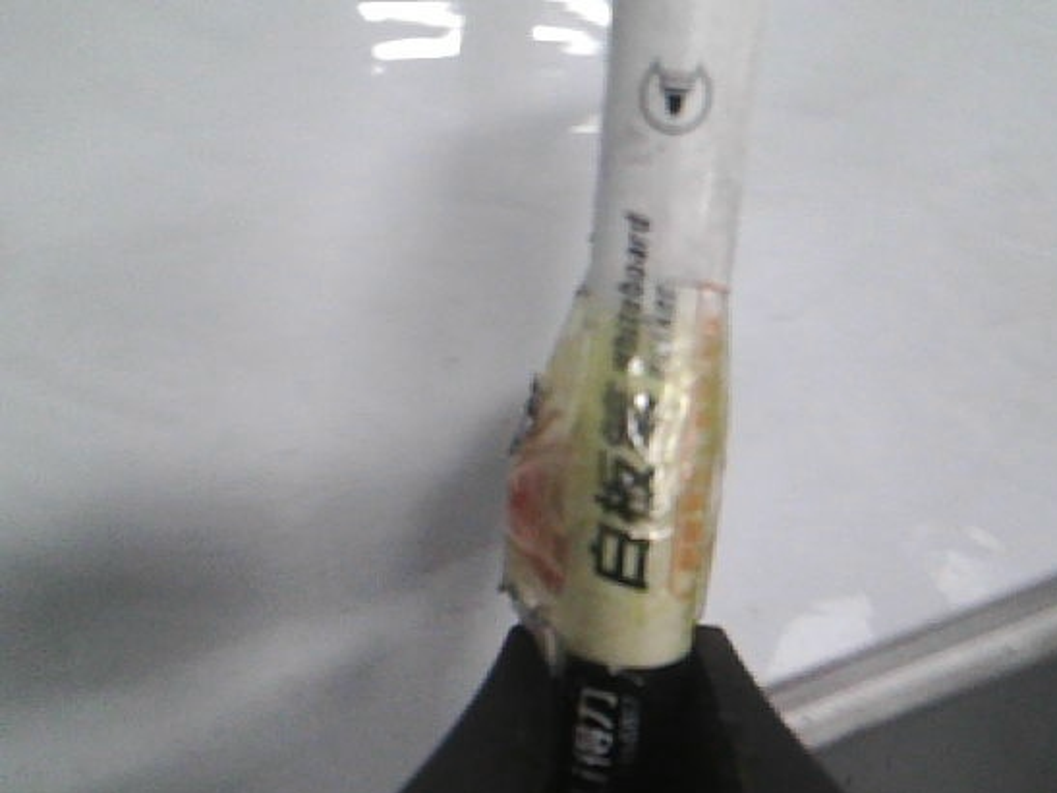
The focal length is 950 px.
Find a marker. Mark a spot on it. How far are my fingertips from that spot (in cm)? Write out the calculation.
Where the fingertips would meet: pixel (616, 696), depth ≈ 11.6 cm
Marker: pixel (621, 445), depth ≈ 9.5 cm
Ahead = object depth - fingertip depth = 9.5 - 11.6 = -2.1 cm
Right of the fingertips ≈ 0.1 cm
Down from the fingertips ≈ -3.1 cm
Total distance = √(ahead² + right² + down²) = √((-2.1)² + 0.1² + (-3.1)²) = 3.7 cm
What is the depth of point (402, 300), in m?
0.148
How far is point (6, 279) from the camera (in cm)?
13.1
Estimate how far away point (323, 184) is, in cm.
13.8
